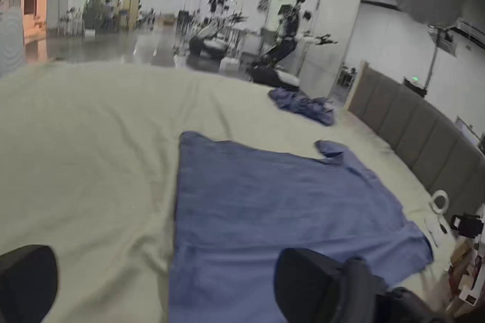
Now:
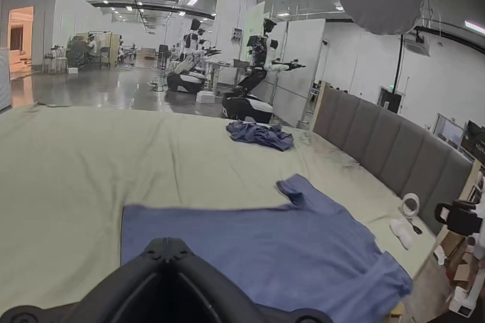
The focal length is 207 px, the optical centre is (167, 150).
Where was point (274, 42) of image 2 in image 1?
[307, 13]
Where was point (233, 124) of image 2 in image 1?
[276, 91]
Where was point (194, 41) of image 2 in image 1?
[220, 6]
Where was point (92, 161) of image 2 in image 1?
[127, 119]
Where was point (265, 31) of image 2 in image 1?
[298, 1]
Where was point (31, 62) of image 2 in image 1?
[45, 25]
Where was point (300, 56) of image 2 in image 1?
[333, 32]
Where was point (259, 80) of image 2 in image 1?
[289, 51]
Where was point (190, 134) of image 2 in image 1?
[233, 97]
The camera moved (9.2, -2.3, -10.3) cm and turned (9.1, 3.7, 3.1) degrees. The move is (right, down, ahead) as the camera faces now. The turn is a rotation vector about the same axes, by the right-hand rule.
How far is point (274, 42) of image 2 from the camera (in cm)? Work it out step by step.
In image 1: (307, 13)
Lens distortion: too large to triangulate
Depth by eye ≈ 219.9 cm
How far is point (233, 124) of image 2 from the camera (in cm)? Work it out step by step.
In image 1: (276, 91)
Lens distortion: too large to triangulate
Depth by eye ≈ 100.0 cm
